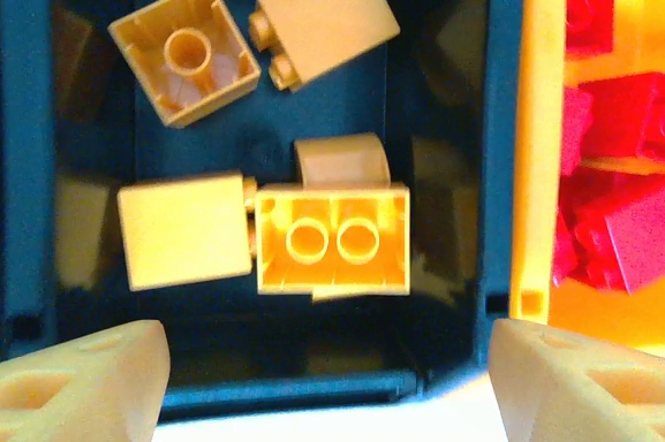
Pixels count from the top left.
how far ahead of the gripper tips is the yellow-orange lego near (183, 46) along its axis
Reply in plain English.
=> The gripper's remaining advance to be level with the yellow-orange lego near (183, 46) is 7.4 centimetres.
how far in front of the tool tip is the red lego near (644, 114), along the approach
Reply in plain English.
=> The remaining forward travel before the fingers are even with the red lego near (644, 114) is 8.6 centimetres.
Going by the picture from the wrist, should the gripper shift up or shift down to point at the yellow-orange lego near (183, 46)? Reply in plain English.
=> From the wrist cam's viewpoint, getting the tool on the yellow-orange lego near (183, 46) means going up.
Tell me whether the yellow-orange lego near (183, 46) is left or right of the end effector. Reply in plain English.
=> In the photo, the yellow-orange lego near (183, 46) is found to the left of the gripper.
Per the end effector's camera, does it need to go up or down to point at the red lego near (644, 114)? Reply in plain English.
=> In this camera frame, the fingers aim at the red lego near (644, 114) once they move up.
